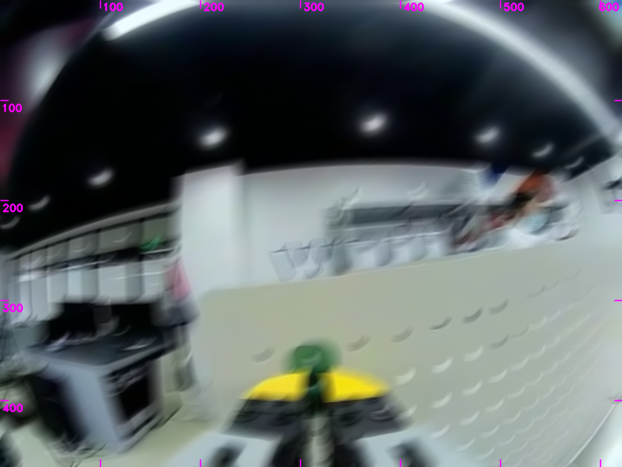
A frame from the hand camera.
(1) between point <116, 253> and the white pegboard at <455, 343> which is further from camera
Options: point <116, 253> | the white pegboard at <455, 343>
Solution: point <116, 253>
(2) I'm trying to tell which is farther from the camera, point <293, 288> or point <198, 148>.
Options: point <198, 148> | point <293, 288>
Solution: point <198, 148>
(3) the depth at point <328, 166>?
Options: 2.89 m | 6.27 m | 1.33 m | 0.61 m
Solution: 2.89 m
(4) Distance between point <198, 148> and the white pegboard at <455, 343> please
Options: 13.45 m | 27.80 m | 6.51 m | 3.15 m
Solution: 3.15 m
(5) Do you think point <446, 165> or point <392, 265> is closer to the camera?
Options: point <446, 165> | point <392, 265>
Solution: point <392, 265>
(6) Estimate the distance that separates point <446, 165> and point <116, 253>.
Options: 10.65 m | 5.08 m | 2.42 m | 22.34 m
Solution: 5.08 m
